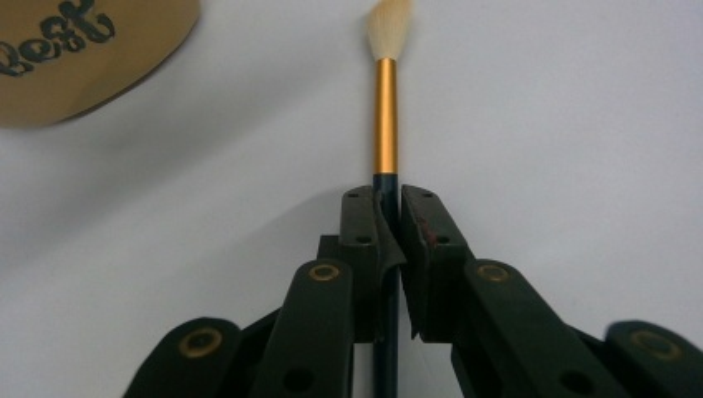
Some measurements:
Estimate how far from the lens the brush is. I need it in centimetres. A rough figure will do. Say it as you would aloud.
Eleven centimetres
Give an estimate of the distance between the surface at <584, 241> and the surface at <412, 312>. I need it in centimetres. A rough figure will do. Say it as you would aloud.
Six centimetres
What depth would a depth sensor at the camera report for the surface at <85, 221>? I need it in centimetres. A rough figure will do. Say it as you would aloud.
Eleven centimetres
